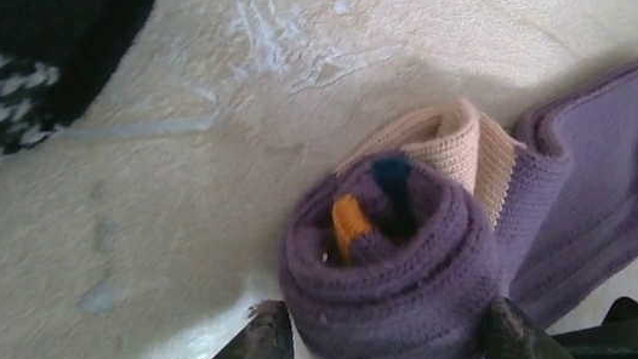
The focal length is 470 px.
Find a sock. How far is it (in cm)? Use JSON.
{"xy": [391, 278], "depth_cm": 7.9}
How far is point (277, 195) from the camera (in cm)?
10.4
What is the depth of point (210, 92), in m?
0.090
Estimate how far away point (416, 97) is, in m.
0.122
